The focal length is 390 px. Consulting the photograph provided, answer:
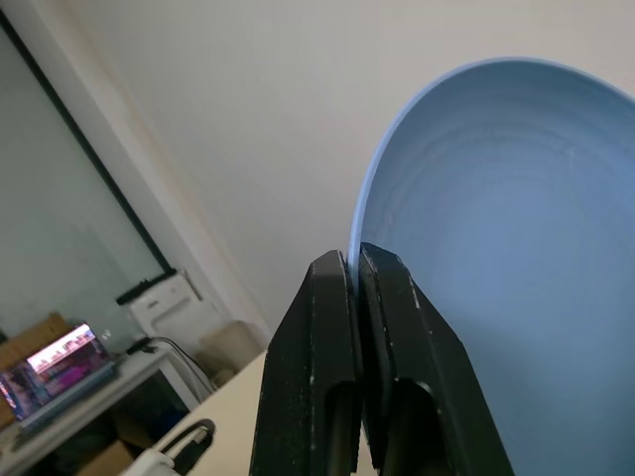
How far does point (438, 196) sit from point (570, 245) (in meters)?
0.06

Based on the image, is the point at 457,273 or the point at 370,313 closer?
the point at 370,313

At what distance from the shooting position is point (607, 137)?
5.94 inches

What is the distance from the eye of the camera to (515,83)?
0.455ft

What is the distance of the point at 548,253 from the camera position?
5.58 inches

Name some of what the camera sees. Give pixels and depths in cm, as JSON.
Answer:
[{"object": "light blue round matte plate", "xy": [496, 249], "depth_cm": 13.6}]

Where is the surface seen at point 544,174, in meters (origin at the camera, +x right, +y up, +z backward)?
(0.089, 0.025, -0.149)

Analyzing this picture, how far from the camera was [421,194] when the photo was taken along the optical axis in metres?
0.13

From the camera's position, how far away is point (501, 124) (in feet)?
0.47

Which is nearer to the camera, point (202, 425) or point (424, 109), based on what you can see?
point (424, 109)

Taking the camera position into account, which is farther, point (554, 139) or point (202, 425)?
point (202, 425)

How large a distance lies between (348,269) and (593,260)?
0.12 metres

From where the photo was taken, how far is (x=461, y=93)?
0.13m

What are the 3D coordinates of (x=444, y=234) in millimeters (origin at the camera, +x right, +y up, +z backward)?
(45, 1, -132)

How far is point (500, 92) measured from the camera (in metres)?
0.14

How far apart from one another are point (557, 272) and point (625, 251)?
35 millimetres

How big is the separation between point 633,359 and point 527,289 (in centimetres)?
4.3

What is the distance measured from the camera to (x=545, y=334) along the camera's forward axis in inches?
5.11
